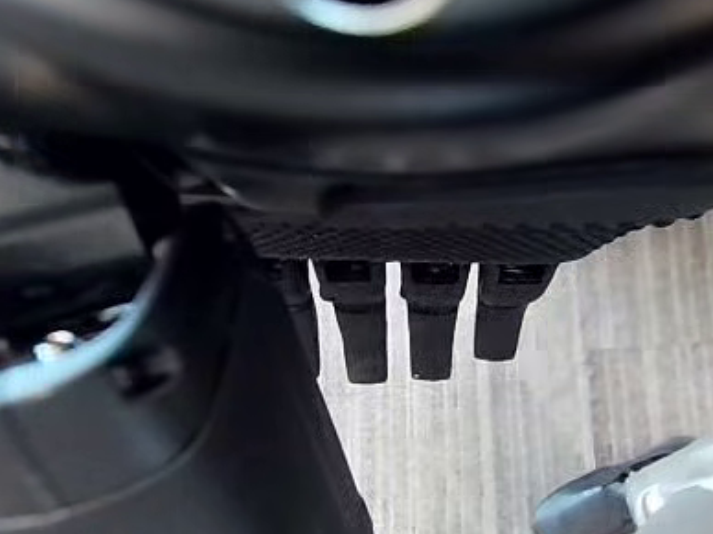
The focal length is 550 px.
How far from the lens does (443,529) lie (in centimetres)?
63.6

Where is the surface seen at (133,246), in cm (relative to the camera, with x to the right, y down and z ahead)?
(-2.1, -0.2, 5.7)

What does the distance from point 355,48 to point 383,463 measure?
0.685m

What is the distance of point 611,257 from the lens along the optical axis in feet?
2.100

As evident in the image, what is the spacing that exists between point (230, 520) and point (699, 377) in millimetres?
666

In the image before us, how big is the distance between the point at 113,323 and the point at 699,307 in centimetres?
68.6

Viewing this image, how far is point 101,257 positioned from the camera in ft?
0.190

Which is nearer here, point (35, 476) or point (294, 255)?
point (35, 476)

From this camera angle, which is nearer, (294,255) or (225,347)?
(225,347)

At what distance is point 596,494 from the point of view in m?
0.539

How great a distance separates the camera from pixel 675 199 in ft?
0.211

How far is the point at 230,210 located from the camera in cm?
6.7

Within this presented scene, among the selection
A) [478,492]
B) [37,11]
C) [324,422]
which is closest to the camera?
[37,11]

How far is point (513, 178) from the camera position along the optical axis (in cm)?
6.0

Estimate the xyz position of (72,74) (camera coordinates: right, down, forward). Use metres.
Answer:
(-0.024, -0.016, 0.053)

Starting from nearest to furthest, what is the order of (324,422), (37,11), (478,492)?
1. (37,11)
2. (324,422)
3. (478,492)

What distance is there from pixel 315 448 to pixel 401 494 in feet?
2.128

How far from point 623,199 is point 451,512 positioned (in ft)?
2.144

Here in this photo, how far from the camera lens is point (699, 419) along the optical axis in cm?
57.3

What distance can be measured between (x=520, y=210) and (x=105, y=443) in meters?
0.049

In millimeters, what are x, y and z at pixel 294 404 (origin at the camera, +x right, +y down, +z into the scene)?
(-7, 17, 68)

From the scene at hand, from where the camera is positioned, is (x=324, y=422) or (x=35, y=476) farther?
(x=324, y=422)

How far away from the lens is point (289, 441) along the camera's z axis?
0.066 m
